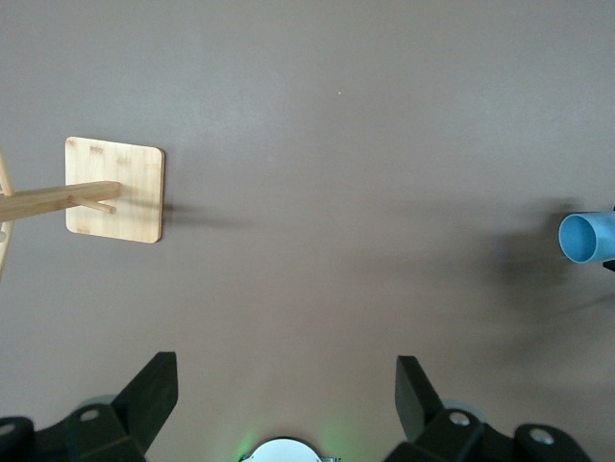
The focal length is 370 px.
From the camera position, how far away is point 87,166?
0.605 meters

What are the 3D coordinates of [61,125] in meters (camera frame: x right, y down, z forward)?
(-0.406, -0.179, 0.603)

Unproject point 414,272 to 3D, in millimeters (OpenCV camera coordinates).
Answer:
(177, 64, 634)

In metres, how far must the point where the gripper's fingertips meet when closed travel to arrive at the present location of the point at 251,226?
0.478

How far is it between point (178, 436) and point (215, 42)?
2.341 feet

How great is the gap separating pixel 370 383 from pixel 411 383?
0.602m

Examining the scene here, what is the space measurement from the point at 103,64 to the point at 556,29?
2.276ft

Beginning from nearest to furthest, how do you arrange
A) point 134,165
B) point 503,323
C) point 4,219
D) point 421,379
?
point 421,379 → point 4,219 → point 134,165 → point 503,323

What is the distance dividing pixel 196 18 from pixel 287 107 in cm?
19.0

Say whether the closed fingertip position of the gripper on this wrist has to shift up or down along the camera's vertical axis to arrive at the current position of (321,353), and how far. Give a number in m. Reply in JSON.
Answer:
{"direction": "down", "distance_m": 0.152}

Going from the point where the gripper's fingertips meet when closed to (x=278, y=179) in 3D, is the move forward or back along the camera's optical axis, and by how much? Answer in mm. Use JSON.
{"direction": "forward", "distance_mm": 445}

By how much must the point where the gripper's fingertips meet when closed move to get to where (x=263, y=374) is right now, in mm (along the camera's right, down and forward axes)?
(-76, 195, 521)

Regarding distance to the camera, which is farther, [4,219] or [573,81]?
[573,81]

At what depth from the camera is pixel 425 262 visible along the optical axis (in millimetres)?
630

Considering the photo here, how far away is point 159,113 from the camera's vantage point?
0.594 meters

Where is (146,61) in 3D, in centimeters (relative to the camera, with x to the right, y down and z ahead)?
(-25.6, -27.2, 57.8)

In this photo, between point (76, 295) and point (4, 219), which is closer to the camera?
point (4, 219)

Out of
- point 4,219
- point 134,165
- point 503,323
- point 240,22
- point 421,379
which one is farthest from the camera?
point 503,323

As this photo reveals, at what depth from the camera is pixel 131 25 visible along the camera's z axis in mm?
567

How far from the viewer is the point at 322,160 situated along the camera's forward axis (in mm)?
600

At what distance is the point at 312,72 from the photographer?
0.573m

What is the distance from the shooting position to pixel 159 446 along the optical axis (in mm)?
728

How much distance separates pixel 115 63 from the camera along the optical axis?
22.82 inches

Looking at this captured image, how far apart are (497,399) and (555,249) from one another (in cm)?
29.3

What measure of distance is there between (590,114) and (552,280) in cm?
27.2

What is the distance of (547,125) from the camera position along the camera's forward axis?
22.77 inches

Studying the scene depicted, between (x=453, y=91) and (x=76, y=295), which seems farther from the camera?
(x=76, y=295)
